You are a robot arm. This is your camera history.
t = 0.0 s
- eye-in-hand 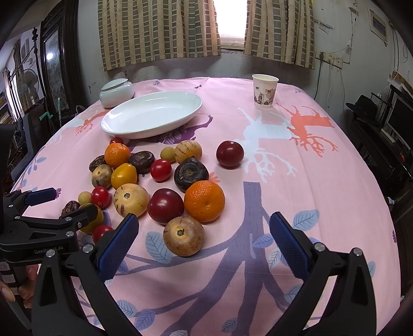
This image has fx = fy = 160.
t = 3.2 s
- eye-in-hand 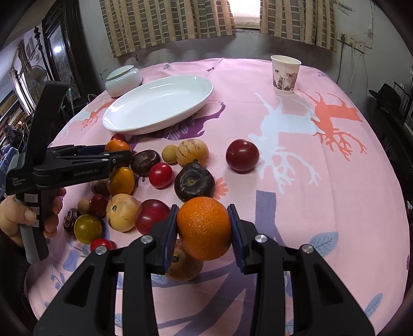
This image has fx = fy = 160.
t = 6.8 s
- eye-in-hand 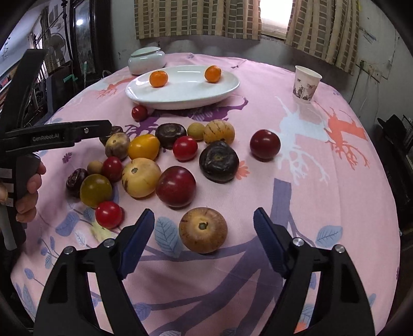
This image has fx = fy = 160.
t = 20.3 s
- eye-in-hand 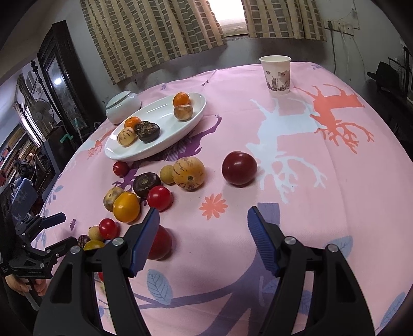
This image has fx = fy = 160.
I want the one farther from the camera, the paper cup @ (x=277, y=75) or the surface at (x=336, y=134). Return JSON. {"answer": "paper cup @ (x=277, y=75)"}
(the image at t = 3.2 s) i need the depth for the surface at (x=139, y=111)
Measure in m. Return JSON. {"answer_m": 0.329}
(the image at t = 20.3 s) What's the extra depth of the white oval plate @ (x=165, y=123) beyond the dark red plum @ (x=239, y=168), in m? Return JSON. {"answer_m": 0.183}
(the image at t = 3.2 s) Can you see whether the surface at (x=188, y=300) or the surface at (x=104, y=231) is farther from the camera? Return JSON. {"answer": "surface at (x=104, y=231)"}
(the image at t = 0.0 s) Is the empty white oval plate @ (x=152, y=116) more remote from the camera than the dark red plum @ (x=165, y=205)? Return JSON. {"answer": true}
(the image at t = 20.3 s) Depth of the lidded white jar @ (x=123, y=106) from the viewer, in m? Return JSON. {"answer_m": 0.457}
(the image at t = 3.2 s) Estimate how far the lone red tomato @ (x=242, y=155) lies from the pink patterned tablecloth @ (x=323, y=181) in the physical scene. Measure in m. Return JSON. {"answer_m": 0.113}
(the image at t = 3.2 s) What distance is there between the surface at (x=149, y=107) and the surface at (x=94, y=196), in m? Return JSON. {"answer_m": 0.239}
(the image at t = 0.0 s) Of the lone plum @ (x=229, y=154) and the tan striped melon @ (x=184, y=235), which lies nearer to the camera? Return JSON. {"answer": "tan striped melon"}
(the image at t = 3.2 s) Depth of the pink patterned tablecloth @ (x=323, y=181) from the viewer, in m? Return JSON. {"answer_m": 0.161}
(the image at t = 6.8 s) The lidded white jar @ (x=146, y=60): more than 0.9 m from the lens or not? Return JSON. {"answer": false}
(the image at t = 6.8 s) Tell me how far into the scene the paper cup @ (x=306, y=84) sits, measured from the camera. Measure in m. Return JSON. {"answer_m": 0.274}
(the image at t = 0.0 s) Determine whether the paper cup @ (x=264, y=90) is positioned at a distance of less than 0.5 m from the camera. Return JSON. {"answer": true}
